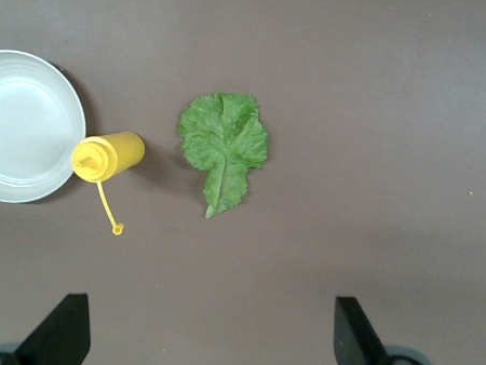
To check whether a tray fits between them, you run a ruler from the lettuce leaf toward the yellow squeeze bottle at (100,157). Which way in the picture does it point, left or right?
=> left
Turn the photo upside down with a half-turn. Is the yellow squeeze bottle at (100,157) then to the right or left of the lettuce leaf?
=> right
